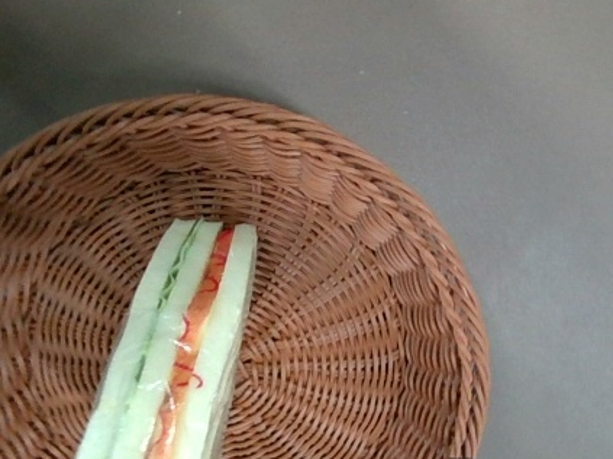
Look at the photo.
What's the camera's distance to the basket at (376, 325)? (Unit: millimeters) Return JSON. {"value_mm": 318}
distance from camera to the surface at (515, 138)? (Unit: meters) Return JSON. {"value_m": 0.316}
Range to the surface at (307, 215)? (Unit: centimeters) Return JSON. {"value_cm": 31.4}
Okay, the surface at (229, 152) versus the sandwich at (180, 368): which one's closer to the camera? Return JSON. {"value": "sandwich at (180, 368)"}
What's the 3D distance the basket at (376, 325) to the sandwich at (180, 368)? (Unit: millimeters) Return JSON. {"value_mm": 116}
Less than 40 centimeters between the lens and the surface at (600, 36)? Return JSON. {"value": true}
